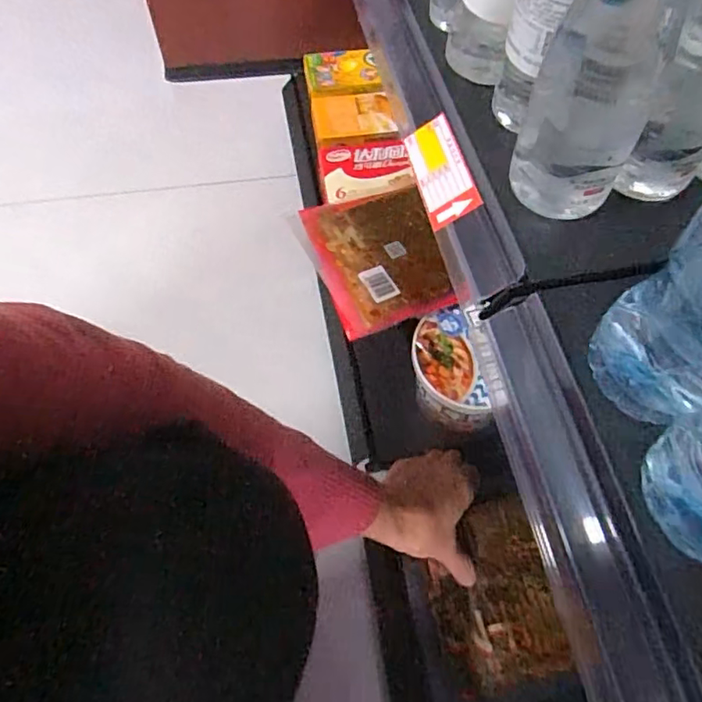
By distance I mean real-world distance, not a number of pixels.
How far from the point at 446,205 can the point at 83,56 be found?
110.2 centimetres

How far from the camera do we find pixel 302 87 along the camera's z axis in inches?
32.08

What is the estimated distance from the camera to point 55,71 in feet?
3.736

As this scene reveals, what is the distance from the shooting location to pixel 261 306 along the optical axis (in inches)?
32.70

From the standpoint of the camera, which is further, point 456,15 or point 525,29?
point 456,15

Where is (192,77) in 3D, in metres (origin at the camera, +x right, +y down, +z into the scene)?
(-0.287, -0.499, 0.972)

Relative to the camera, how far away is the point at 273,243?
2.759 ft

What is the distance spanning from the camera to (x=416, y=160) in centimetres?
40.1

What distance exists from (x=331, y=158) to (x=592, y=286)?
1.545 ft

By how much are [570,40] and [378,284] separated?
28.8 centimetres

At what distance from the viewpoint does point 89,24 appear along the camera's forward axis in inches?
44.40

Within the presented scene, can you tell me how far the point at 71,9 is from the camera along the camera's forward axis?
1134 mm

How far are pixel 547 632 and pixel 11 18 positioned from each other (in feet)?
4.740

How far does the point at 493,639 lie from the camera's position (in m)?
0.540

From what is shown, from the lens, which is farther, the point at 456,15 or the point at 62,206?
the point at 62,206

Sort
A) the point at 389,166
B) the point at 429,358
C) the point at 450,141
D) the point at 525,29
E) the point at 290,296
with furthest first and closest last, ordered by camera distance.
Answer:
the point at 290,296
the point at 389,166
the point at 429,358
the point at 450,141
the point at 525,29

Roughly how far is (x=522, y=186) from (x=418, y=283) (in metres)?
0.199

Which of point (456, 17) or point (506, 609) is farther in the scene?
point (506, 609)

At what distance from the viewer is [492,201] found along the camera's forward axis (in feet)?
1.158

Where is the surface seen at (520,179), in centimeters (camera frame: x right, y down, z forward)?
(11.5, -11.8, 36.7)

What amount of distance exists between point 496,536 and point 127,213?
2.204ft

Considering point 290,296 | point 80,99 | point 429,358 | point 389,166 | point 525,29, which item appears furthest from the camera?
point 80,99

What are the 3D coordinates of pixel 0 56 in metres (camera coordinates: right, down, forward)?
(-0.747, -0.632, 1.152)
